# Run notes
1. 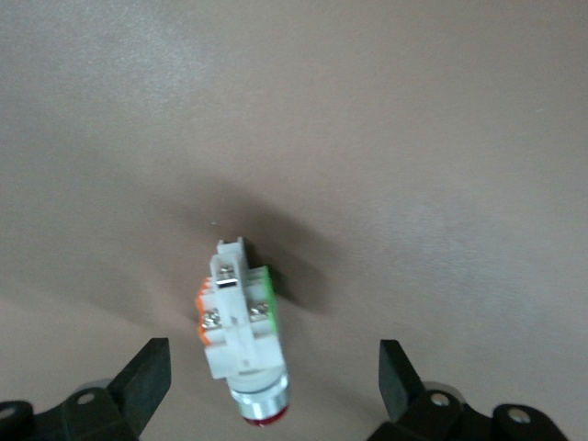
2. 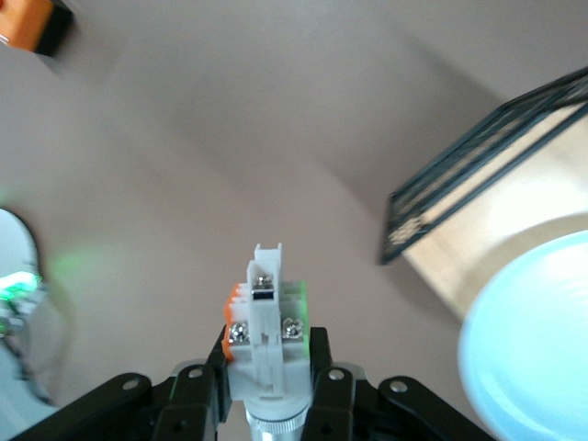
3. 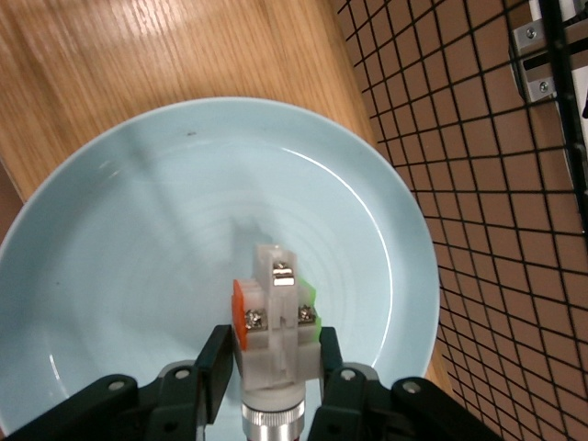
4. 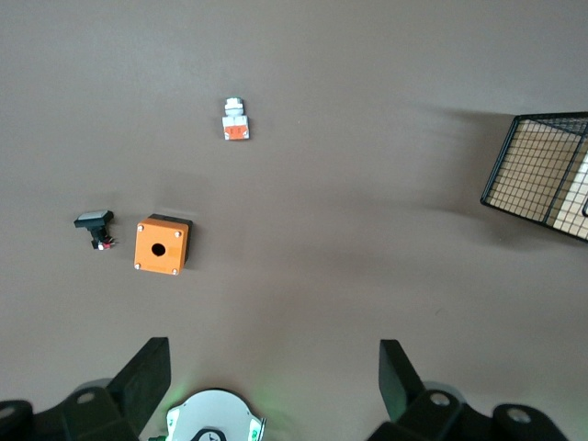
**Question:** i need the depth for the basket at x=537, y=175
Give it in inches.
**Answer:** 20.6

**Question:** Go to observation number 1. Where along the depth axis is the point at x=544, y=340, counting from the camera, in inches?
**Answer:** 7.8

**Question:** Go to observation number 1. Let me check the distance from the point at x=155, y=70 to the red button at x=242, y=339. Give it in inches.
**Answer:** 4.7

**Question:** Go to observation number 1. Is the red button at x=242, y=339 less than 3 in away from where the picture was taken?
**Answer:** No

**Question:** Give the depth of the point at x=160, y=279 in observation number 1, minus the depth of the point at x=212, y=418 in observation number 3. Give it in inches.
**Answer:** 1.8

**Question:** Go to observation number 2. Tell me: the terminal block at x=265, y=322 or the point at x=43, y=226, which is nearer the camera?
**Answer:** terminal block at x=265, y=322

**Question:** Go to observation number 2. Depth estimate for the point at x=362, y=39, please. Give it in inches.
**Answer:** 15.7

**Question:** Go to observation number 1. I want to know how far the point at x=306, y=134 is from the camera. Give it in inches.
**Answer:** 6.4

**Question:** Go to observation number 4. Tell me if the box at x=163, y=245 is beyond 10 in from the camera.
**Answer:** Yes

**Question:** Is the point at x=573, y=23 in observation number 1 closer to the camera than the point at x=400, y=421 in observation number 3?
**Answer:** No

